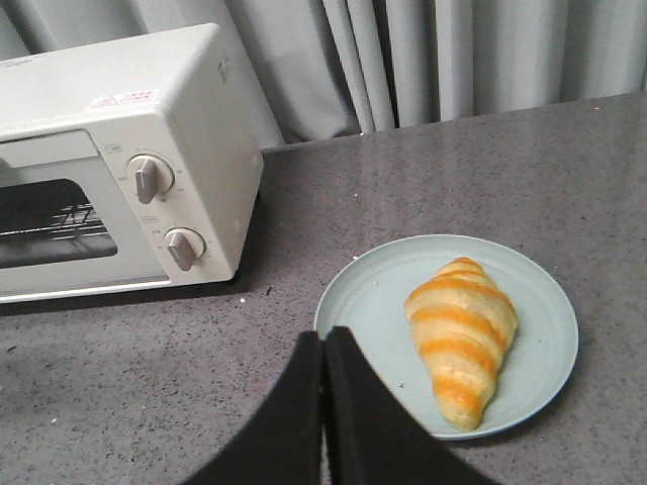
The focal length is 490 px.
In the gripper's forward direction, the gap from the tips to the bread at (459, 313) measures 22.1 cm.
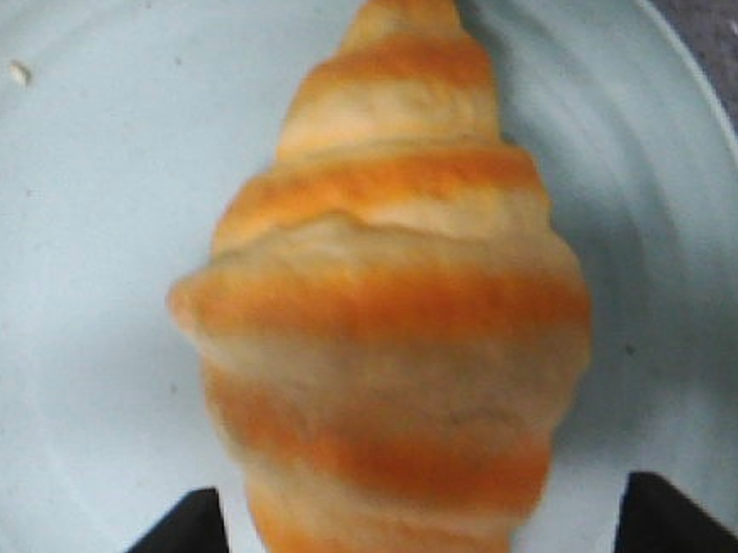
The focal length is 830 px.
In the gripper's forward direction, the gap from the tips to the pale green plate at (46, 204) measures 7.5 cm.
